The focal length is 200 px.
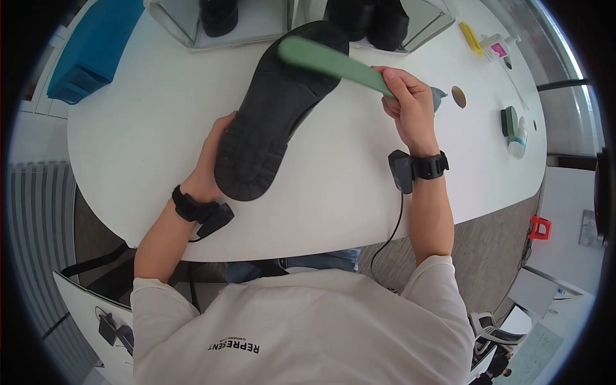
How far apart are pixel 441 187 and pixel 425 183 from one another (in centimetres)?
3.2

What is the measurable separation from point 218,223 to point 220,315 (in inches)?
5.86

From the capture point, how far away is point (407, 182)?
0.284 metres

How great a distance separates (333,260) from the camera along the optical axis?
44.9cm

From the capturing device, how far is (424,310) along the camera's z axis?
210 mm

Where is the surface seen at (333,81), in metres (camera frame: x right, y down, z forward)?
(0.031, -0.148, 0.220)

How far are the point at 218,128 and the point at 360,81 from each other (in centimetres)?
18.3

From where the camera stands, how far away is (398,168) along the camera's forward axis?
0.892ft

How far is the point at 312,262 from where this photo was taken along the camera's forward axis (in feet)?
1.399

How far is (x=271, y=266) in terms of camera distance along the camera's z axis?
1.299 feet

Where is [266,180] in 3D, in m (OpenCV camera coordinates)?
(-0.047, -0.019, 0.215)

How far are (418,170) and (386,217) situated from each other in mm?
118

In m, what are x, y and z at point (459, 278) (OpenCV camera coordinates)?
(1.435, 0.777, 1.359)

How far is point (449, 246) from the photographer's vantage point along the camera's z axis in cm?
29.0

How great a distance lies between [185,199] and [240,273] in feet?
0.754

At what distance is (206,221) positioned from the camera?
0.273 m

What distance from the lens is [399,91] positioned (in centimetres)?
20.3

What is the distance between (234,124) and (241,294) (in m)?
0.284
